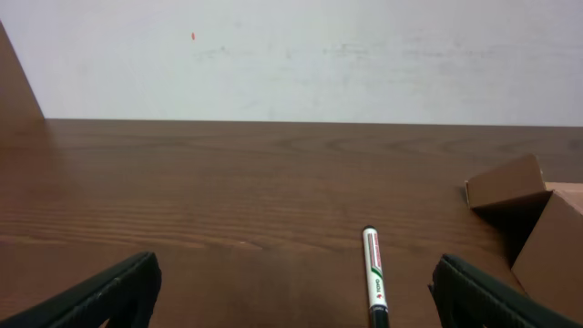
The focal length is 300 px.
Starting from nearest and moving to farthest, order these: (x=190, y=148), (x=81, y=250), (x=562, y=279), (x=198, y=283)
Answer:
(x=562, y=279) < (x=198, y=283) < (x=81, y=250) < (x=190, y=148)

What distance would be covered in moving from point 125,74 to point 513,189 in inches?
25.76

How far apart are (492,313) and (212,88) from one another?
583 mm

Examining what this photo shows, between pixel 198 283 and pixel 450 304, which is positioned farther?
pixel 198 283

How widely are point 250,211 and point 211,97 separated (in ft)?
1.015

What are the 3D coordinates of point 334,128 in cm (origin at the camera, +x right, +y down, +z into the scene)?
(8.2, -7.2, 59.3)

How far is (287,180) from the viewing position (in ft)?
1.434

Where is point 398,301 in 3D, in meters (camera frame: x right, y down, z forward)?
(0.097, 0.125, 0.270)

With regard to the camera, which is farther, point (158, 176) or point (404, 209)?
point (158, 176)

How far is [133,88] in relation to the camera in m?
0.594

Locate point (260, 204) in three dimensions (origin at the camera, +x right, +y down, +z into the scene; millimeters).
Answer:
(-43, 52, 391)

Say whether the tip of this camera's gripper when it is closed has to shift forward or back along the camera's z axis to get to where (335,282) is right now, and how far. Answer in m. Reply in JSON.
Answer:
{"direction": "forward", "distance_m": 0.193}

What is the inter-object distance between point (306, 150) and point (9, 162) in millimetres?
499

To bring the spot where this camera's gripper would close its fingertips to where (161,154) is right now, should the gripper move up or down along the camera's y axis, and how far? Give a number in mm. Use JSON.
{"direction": "up", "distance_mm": 52}

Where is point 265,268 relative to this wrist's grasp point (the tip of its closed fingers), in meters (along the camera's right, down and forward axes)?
(-0.028, 0.072, 0.207)

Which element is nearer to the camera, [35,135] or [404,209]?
[404,209]

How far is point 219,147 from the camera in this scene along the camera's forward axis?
0.528m

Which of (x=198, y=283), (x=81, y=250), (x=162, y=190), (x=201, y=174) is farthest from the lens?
(x=201, y=174)

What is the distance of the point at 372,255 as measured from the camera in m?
0.296

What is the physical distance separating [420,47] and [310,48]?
19.4cm

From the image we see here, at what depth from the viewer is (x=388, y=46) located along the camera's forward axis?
51.8 cm

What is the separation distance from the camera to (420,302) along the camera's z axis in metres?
0.269

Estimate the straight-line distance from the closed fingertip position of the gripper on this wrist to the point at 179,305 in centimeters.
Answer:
22.1

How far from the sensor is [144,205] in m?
0.391

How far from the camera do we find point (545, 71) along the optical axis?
0.526 metres

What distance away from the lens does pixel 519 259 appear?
11.14 inches

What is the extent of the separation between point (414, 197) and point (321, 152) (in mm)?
171
